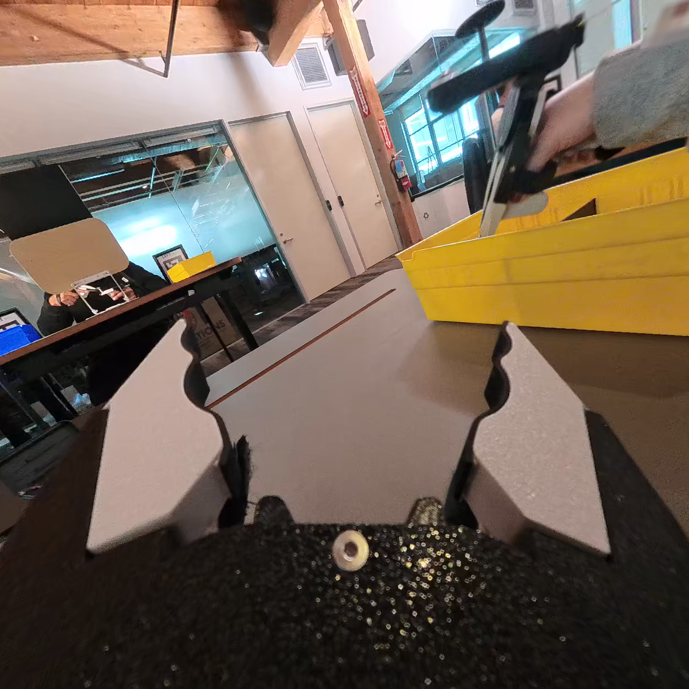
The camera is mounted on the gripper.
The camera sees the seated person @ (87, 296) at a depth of 136.7 cm.
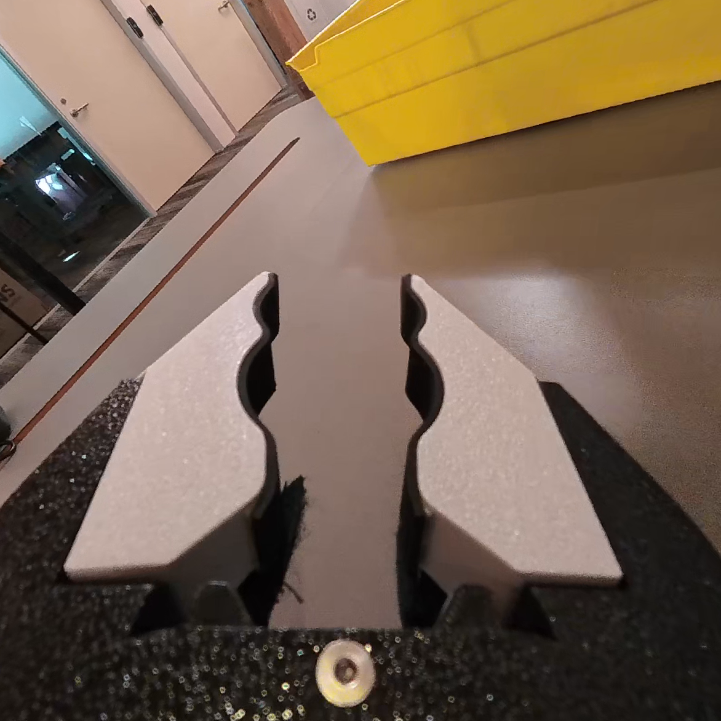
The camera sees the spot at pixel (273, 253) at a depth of 40.2 cm.
